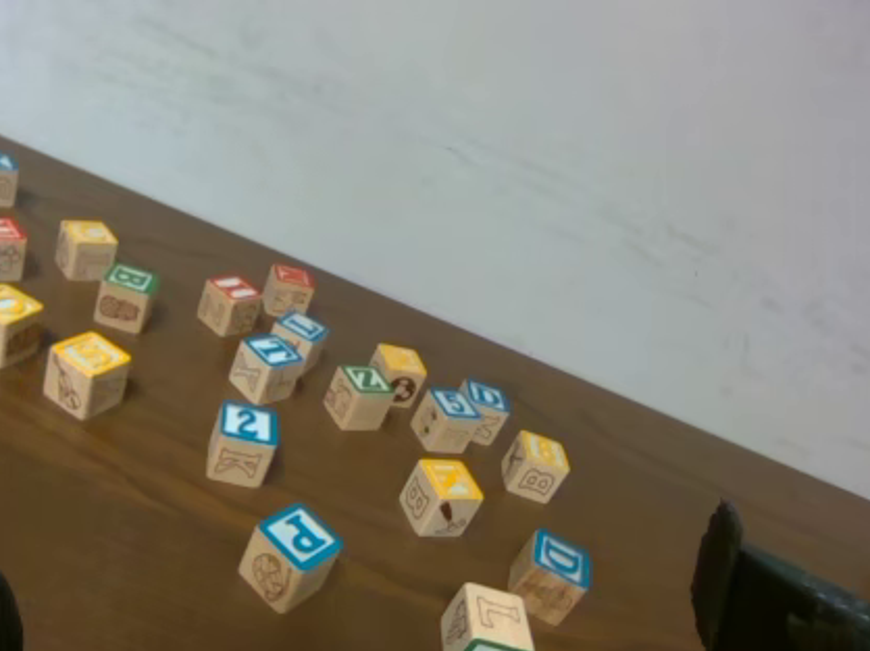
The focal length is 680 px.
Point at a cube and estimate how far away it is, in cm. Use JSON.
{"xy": [294, 548], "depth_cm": 28.9}
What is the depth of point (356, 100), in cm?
55.5
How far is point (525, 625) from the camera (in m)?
0.30
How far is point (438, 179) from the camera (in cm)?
57.3
